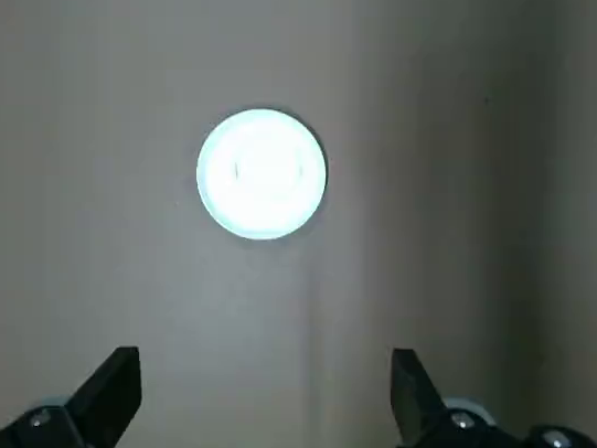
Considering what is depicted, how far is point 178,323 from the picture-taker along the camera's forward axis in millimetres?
663

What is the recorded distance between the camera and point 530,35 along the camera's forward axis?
0.596 metres

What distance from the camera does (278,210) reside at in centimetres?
63.3

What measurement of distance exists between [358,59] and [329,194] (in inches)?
7.76

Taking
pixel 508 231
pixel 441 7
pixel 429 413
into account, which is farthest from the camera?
pixel 508 231

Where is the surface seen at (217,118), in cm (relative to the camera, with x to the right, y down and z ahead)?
(-11.7, -15.4, 61.9)

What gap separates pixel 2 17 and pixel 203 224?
16.46 inches

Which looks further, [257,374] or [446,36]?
[257,374]

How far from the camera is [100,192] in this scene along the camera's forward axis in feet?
2.089

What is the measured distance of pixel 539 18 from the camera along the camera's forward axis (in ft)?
1.944

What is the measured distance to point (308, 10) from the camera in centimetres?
59.6

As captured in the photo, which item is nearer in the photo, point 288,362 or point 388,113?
point 388,113

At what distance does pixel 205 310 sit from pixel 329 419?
261mm

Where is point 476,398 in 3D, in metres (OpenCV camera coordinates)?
(0.276, 0.272, 0.670)

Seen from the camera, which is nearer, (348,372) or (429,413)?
(429,413)

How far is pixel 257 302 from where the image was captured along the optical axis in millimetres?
656

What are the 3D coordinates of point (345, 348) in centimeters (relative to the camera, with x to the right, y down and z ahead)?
(7.3, 19.1, 66.2)

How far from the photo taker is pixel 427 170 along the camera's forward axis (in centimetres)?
62.4

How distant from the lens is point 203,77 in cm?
61.1

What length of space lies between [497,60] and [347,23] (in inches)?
8.59

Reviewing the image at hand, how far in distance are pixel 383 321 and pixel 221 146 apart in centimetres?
35.8

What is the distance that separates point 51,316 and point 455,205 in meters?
0.643

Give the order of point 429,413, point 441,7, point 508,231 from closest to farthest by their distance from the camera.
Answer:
1. point 429,413
2. point 441,7
3. point 508,231
